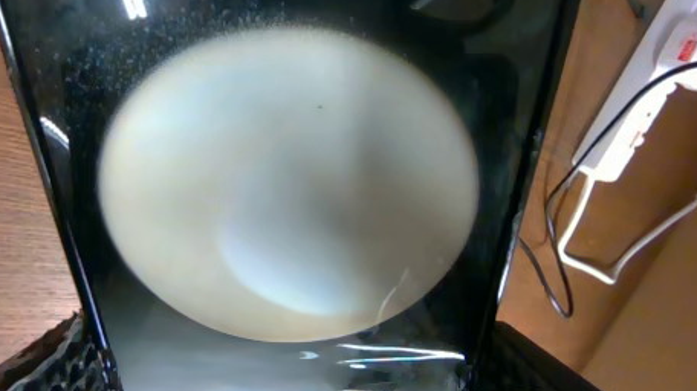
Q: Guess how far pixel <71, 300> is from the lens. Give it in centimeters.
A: 23.4 cm
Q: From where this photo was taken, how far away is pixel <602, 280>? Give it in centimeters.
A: 67.5 cm
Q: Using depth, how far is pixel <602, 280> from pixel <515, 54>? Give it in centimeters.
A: 68.9 cm
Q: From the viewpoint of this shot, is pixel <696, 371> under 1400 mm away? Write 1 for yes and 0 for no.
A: 1
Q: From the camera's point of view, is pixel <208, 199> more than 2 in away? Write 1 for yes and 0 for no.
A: 1
